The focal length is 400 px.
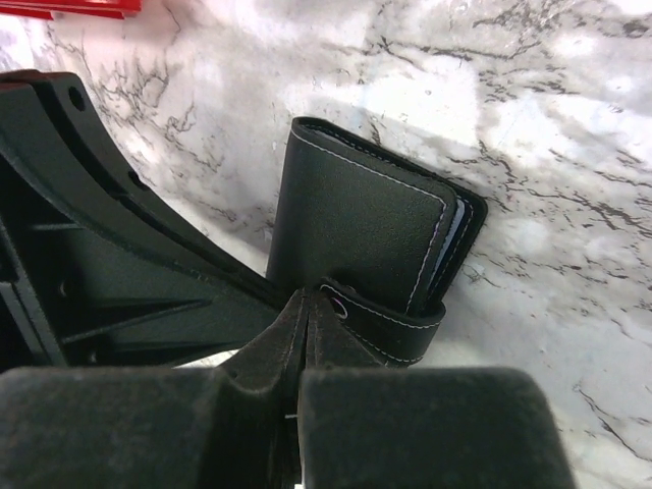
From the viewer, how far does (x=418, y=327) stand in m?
0.13

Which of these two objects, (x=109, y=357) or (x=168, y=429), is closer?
(x=168, y=429)

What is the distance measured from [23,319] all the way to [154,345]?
4.4cm

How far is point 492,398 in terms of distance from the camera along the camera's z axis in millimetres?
32

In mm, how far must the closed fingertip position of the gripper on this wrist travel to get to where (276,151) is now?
71

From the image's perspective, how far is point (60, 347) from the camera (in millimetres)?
129

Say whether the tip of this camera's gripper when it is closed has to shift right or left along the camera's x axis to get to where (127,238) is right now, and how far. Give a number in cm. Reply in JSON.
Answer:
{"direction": "left", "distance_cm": 5.6}

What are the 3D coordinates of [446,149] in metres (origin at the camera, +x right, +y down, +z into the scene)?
(0.039, -0.032, 0.131)

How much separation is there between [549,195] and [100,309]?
151 mm

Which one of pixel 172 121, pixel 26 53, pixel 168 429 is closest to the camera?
pixel 168 429

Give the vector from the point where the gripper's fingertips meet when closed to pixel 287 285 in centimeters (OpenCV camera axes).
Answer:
(-1.2, -0.3, 2.0)

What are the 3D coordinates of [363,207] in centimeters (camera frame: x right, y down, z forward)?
(1.1, -1.3, 13.1)

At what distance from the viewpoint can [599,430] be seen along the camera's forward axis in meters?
0.13

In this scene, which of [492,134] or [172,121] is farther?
[172,121]

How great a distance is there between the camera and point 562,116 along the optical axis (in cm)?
10.8

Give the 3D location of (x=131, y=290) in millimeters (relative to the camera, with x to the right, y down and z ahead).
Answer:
(-69, 15, 139)

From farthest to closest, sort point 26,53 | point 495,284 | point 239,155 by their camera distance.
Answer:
point 26,53 > point 239,155 > point 495,284

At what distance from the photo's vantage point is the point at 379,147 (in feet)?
0.48

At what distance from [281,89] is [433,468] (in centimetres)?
16.2

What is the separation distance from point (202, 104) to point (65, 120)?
8.5 cm

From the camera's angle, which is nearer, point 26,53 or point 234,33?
point 234,33

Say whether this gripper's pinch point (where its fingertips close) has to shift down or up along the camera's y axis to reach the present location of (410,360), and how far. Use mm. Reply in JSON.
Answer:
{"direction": "down", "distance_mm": 21}

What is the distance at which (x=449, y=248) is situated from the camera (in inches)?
5.30

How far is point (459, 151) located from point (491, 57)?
2.8 centimetres

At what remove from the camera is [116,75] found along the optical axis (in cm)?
24.1

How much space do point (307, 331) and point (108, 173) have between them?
0.09 m

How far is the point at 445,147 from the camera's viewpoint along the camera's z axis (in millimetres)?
131
